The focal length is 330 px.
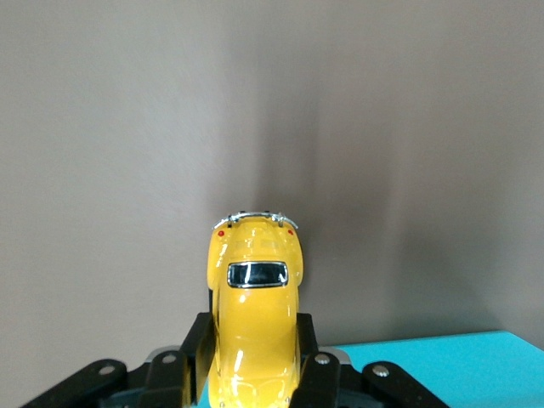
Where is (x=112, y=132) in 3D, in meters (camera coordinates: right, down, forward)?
(-0.122, -0.057, 0.247)

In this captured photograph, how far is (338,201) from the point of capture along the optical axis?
0.277 meters

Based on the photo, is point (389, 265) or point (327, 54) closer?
point (327, 54)

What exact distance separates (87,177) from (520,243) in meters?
0.381

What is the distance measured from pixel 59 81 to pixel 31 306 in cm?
17.9

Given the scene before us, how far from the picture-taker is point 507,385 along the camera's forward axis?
0.240 meters

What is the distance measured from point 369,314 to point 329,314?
3.8 centimetres

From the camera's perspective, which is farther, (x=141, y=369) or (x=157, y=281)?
(x=157, y=281)

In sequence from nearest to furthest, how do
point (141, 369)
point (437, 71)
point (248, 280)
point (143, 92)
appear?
point (141, 369)
point (248, 280)
point (143, 92)
point (437, 71)

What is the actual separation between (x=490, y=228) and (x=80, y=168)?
0.352m

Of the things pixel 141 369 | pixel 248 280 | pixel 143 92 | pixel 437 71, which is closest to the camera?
pixel 141 369

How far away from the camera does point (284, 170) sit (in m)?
0.267

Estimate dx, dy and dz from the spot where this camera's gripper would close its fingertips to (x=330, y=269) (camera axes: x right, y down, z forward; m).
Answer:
(0.059, -0.008, 0.124)

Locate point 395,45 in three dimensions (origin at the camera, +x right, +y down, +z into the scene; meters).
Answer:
(0.096, -0.128, 0.258)

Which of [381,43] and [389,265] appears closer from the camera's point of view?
[381,43]

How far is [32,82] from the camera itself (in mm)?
235

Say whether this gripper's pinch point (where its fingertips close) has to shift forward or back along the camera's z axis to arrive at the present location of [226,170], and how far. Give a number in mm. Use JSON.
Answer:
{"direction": "forward", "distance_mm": 98}

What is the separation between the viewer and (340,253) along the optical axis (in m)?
0.286

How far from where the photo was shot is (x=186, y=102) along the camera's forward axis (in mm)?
249

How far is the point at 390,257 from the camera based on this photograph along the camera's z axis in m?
0.292

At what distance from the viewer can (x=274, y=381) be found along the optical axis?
6.03 inches

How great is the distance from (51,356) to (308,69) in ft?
1.039

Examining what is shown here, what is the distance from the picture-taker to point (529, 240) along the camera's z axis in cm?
30.5

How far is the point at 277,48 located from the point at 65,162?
0.599 ft

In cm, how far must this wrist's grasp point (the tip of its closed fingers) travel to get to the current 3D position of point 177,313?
13.9

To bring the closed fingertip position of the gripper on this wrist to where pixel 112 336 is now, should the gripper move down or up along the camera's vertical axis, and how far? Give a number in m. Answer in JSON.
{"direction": "down", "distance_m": 0.047}

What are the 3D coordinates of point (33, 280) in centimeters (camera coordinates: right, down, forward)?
(-19.3, 5.9, 26.1)
